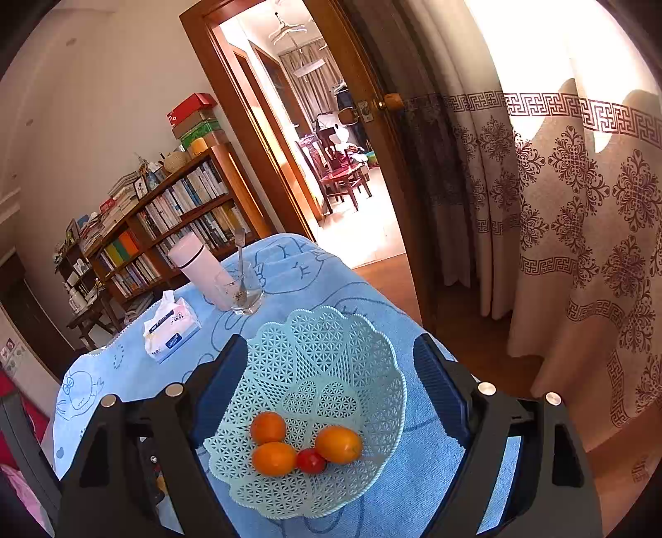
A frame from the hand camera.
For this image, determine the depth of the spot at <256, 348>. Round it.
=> That's 29 centimeters.
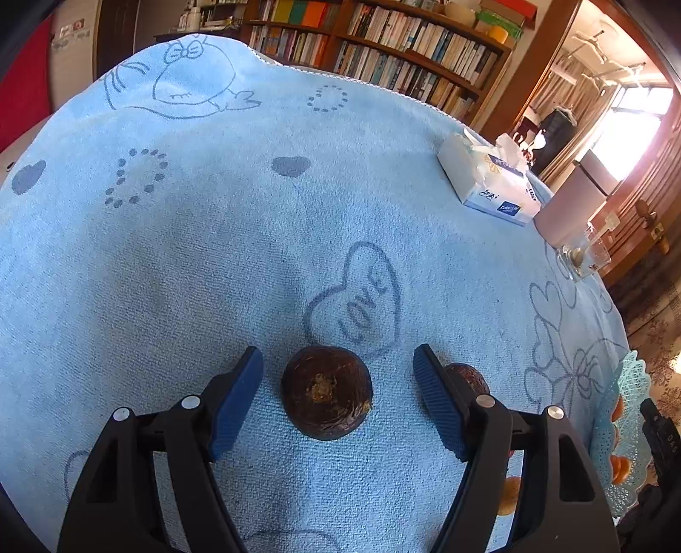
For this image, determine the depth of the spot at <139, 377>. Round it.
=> That's 9 centimeters.
